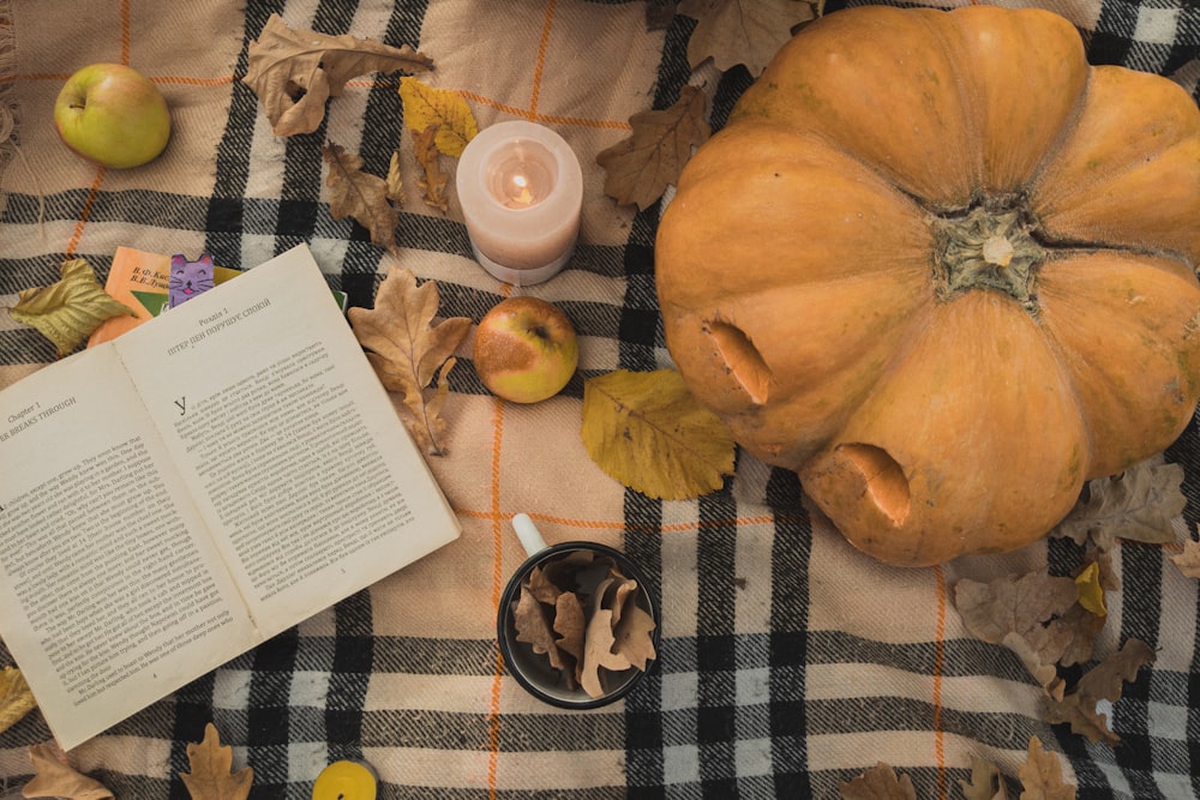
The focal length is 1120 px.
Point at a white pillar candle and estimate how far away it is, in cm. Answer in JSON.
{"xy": [520, 200], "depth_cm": 63.0}
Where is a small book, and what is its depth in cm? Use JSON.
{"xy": [150, 290], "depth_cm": 65.6}
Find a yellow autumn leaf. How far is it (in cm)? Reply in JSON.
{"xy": [655, 434], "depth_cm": 64.8}
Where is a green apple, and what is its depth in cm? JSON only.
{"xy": [112, 115], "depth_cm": 63.3}
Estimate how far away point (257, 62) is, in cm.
65.8
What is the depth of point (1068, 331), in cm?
52.8
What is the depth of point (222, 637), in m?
0.640
